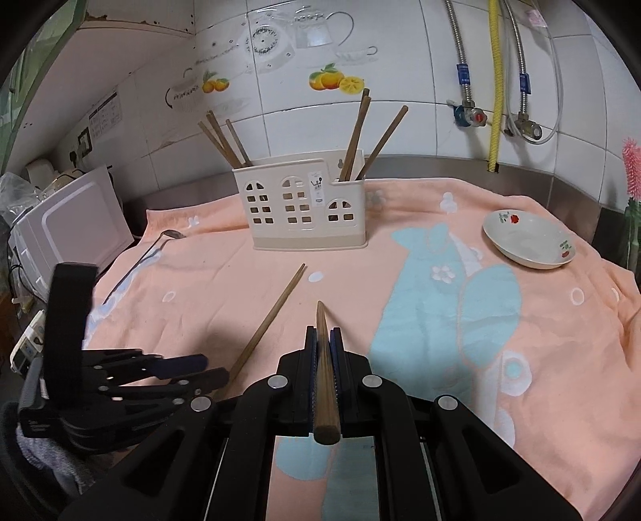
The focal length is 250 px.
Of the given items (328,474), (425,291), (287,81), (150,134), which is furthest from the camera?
(150,134)

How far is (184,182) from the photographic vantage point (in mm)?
506

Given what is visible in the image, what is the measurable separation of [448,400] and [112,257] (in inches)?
27.92

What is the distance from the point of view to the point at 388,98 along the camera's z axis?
1.165 ft

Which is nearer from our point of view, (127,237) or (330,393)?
(330,393)

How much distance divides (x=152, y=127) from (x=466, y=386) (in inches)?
29.40

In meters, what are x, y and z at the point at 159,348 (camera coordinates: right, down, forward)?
(-0.200, 0.094, 0.250)

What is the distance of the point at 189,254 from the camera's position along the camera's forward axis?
0.428m

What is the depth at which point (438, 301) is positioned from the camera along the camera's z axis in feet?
0.864

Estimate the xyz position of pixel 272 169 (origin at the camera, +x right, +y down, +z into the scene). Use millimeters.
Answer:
(-66, -143, 318)

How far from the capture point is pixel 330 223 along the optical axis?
35.8cm

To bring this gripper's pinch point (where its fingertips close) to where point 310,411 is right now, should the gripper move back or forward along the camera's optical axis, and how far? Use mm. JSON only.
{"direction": "back", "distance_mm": 62}

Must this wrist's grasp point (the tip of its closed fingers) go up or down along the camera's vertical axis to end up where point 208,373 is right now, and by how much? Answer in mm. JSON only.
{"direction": "down", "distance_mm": 45}

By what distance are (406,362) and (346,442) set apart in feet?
0.302

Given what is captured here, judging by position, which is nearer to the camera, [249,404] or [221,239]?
[249,404]

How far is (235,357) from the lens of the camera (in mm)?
236

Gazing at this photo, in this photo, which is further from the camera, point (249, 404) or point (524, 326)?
point (524, 326)

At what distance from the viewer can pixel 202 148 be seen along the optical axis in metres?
0.455

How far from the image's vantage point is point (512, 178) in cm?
36.6

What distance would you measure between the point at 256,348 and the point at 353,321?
0.107 metres

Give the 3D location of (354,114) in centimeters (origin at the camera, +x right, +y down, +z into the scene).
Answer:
(6.4, -29.1, 38.5)

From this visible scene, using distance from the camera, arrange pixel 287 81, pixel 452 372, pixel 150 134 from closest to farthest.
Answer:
1. pixel 452 372
2. pixel 287 81
3. pixel 150 134

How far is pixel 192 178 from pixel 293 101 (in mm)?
296

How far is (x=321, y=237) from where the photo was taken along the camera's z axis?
0.374 metres

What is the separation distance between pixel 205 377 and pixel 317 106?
0.455 meters

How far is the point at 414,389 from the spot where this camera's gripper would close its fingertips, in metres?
0.116

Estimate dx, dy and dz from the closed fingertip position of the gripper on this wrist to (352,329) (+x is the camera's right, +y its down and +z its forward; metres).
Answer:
(0.033, 0.022, 0.122)
